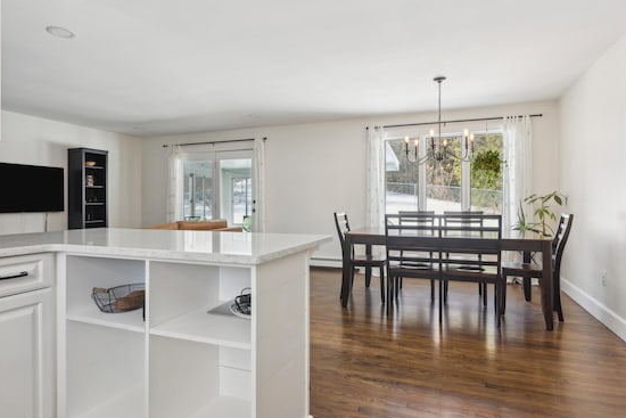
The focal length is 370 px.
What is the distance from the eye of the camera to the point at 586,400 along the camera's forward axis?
6.70 feet

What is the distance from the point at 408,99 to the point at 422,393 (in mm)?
3716

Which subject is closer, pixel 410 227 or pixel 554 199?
pixel 410 227

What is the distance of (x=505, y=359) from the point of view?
2581 mm

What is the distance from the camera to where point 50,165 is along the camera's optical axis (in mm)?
5937

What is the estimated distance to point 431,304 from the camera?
3938 mm

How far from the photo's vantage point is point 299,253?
161 centimetres

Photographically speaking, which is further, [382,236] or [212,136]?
[212,136]

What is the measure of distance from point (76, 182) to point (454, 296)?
6.01 metres

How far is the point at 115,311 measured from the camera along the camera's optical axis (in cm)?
165

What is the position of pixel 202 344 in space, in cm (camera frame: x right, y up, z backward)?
(-51, -63, -171)

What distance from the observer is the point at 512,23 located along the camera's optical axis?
2799 mm

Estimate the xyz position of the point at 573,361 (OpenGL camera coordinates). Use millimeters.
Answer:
(1757, -1032, -2549)

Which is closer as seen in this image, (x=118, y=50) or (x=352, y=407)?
(x=352, y=407)

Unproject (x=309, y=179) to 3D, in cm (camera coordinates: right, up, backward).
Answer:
(-7, 50, -631)

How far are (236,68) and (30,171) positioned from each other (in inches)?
158

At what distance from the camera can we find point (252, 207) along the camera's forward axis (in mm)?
6692

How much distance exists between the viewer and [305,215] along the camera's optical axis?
634 cm

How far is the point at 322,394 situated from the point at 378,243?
1.95m

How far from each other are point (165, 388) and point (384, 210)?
463cm

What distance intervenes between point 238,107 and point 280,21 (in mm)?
2617

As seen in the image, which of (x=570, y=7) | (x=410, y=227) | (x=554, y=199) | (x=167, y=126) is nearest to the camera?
(x=570, y=7)

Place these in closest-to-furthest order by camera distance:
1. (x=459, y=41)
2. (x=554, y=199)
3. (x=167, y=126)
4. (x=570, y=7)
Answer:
(x=570, y=7) → (x=459, y=41) → (x=554, y=199) → (x=167, y=126)
